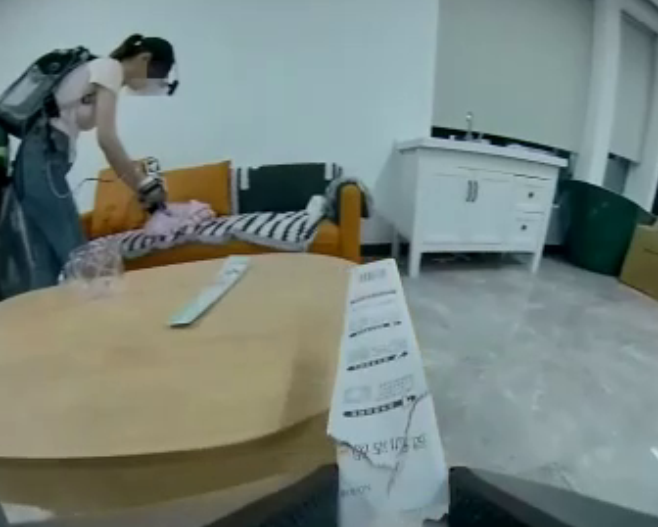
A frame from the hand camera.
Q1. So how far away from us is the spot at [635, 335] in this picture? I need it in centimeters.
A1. 94.1

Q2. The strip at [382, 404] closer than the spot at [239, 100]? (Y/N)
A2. Y.

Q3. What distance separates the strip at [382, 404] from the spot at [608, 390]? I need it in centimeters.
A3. 112.9

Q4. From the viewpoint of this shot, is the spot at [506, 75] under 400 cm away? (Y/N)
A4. Y.

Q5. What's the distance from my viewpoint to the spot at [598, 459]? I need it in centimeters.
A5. 45.3

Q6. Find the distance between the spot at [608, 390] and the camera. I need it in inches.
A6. 26.3

